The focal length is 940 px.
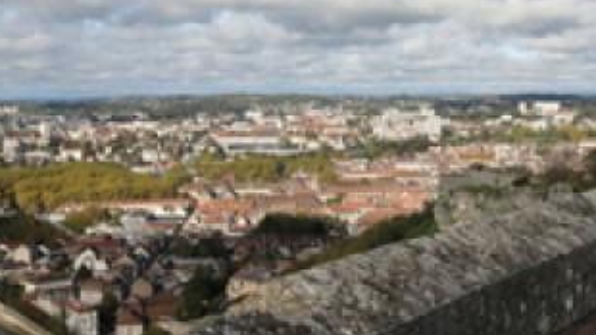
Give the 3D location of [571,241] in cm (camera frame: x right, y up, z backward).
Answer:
(100, -27, -335)

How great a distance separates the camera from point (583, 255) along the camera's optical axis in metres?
3.38

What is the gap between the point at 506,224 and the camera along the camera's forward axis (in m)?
3.17

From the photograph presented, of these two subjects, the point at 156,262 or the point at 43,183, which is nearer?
the point at 156,262

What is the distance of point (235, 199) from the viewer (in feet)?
222

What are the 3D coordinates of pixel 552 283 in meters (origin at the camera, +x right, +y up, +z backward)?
(0.87, -0.40, -3.14)

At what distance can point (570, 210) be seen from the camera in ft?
11.9

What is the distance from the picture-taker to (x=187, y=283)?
27.2 m

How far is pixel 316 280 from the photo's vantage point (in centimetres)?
236

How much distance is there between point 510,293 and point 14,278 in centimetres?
4378

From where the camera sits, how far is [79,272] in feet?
109

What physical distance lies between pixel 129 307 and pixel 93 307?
118 inches

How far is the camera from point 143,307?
22903mm

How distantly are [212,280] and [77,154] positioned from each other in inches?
2116

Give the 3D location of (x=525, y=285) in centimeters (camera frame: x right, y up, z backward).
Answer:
(73, -38, -295)

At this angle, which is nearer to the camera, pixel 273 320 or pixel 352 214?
pixel 273 320

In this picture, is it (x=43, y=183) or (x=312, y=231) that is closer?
(x=312, y=231)

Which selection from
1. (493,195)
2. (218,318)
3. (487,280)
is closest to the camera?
(218,318)

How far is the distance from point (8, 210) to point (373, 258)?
60.6 m

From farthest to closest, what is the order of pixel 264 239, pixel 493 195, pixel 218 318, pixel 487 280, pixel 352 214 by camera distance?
pixel 352 214 > pixel 264 239 > pixel 493 195 > pixel 487 280 > pixel 218 318

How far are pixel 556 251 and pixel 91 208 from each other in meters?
58.8

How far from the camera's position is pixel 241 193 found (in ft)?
241

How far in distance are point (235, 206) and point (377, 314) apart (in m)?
60.4
